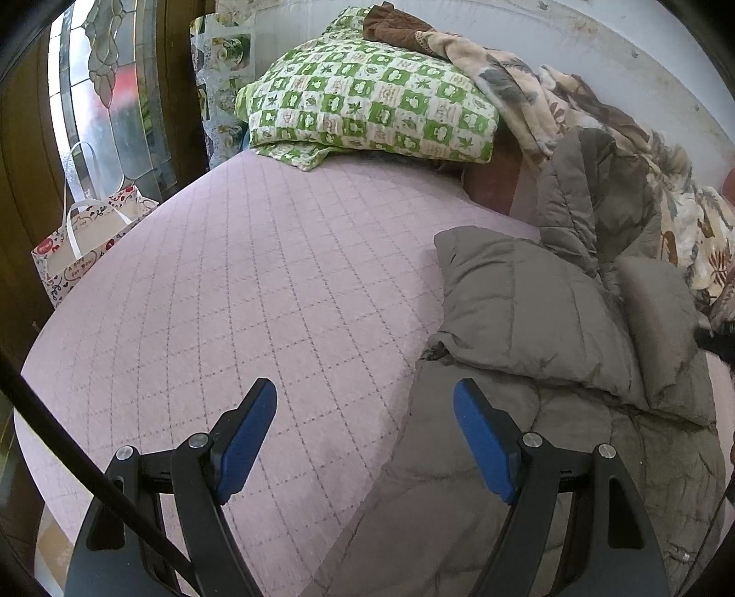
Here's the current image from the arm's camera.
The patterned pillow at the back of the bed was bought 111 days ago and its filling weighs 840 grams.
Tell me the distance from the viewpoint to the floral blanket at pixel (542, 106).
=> 0.349m
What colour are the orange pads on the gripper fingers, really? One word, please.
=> Blue
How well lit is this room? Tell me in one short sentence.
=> The room is evenly lit, with bright light showing through the glass at the upper left.
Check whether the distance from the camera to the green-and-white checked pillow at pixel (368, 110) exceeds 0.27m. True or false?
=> true
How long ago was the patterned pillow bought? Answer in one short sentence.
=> The pillow was bought 111 days ago.
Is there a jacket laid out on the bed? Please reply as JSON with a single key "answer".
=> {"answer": "yes"}
